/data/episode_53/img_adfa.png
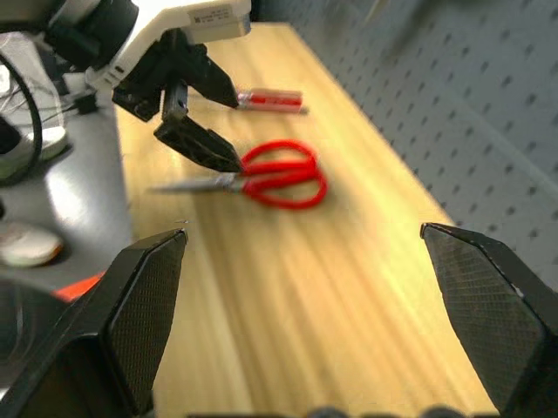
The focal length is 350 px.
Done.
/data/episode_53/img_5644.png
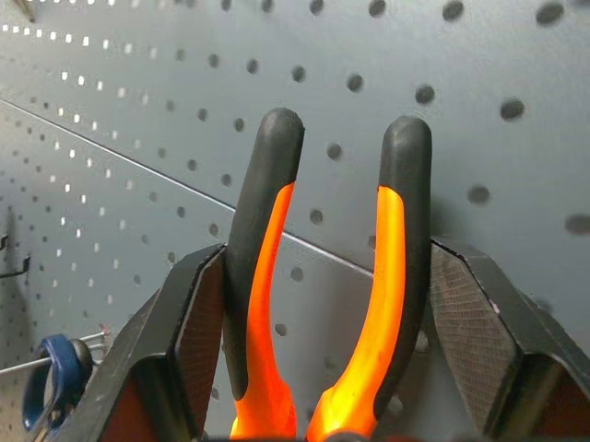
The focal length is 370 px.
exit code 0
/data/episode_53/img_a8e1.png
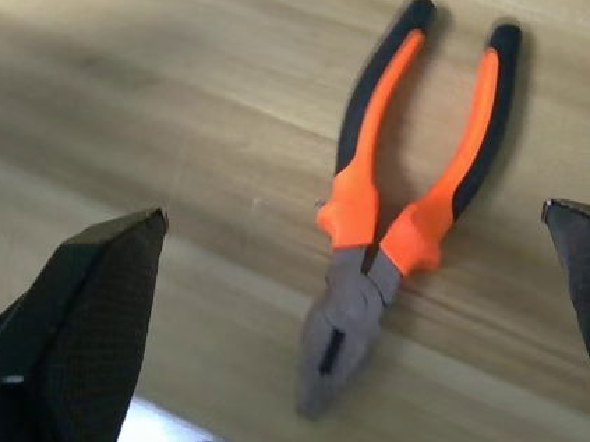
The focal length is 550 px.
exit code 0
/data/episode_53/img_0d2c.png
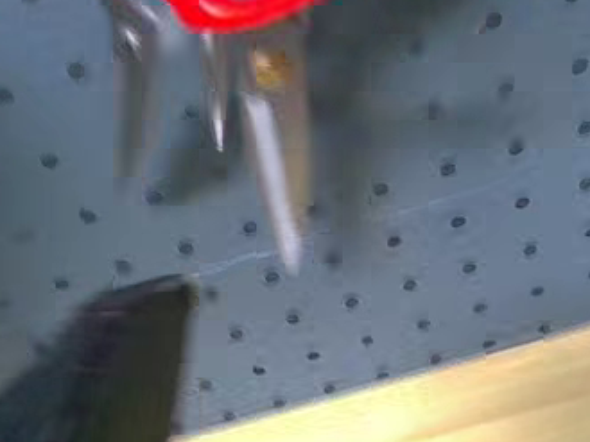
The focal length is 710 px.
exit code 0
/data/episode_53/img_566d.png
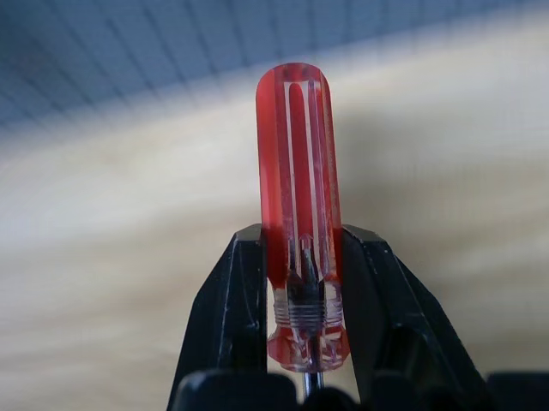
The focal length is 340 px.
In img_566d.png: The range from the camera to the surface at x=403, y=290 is 69 millimeters.
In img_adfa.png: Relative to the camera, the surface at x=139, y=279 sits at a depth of 72 millimeters.
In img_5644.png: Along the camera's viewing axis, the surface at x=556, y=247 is 94 millimeters out.
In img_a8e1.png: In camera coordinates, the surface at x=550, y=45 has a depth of 203 millimeters.
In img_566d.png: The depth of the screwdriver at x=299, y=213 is 94 millimeters.
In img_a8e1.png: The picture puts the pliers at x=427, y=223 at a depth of 176 millimeters.
